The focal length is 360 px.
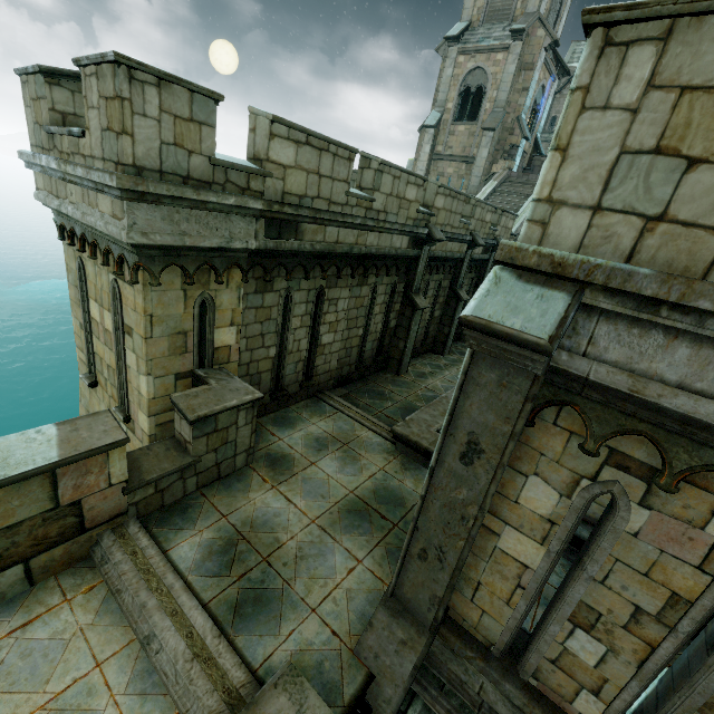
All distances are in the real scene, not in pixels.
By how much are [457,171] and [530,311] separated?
2551 centimetres

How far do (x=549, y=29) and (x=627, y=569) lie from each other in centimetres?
2801

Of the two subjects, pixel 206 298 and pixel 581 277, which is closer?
pixel 581 277

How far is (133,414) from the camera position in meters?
6.57

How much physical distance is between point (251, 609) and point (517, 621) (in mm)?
3118

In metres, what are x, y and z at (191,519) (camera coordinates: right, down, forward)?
(-2.56, 2.51, 5.51)

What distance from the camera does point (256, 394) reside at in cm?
628

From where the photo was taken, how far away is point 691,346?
7.48 ft

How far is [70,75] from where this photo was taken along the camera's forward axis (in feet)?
18.5

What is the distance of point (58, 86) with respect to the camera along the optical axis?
5.61m

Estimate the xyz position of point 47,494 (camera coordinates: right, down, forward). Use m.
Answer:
(-3.66, 1.63, 4.21)

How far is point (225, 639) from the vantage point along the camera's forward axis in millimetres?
4047

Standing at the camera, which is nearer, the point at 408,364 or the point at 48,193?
the point at 48,193

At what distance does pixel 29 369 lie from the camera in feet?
164

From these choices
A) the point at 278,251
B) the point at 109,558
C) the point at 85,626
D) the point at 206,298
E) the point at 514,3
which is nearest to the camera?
the point at 85,626

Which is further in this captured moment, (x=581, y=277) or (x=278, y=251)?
(x=278, y=251)

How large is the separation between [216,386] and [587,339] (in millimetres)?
5418

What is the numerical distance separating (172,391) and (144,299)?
175 centimetres

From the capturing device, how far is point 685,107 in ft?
6.93

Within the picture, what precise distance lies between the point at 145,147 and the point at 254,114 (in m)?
2.10

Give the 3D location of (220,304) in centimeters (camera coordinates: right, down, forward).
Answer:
(-246, -95, 643)

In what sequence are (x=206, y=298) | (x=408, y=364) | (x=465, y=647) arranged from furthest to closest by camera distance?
(x=408, y=364) → (x=206, y=298) → (x=465, y=647)

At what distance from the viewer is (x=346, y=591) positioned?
4.92 metres
